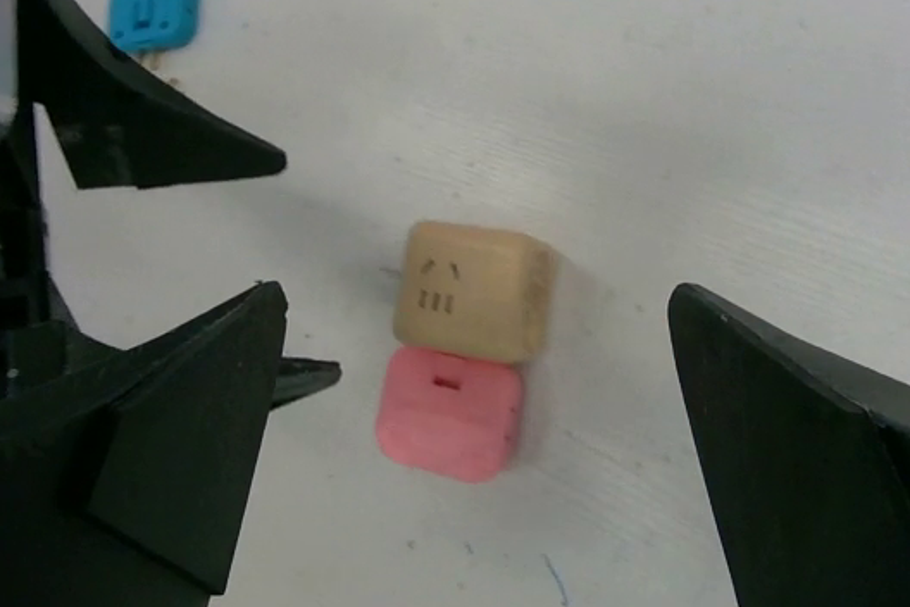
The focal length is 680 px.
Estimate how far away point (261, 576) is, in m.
0.367
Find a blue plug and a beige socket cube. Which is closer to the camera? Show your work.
Blue plug: pixel (155, 0), depth ≈ 44.4 cm
Beige socket cube: pixel (478, 285), depth ≈ 29.1 cm
Depths: 29.1 < 44.4
Closer: beige socket cube
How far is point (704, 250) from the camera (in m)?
0.315
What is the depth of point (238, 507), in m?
0.121
